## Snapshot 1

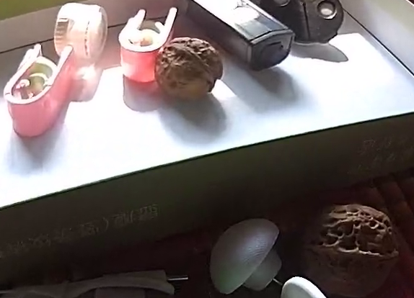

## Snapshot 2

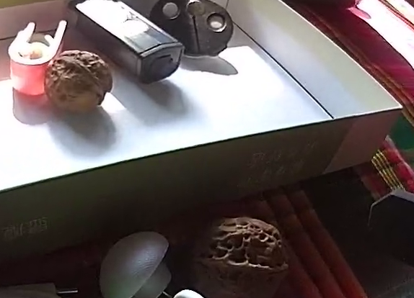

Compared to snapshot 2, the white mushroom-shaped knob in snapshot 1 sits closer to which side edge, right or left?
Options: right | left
right
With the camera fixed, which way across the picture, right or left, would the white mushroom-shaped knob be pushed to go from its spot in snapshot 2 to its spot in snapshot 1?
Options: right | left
right
